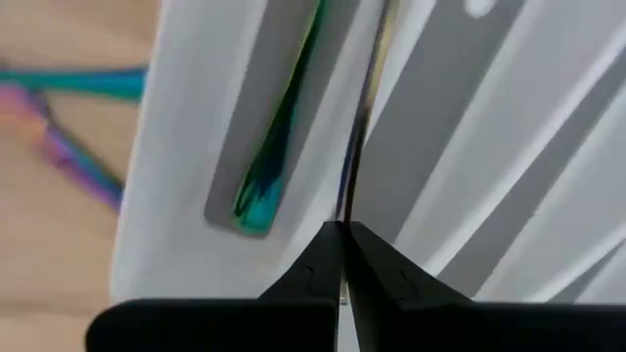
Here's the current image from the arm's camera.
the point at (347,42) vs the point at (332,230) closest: The point at (332,230).
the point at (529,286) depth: 184 millimetres.
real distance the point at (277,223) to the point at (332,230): 63 millimetres.
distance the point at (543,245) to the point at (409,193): 88 millimetres.
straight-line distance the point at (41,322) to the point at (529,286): 273 millimetres.
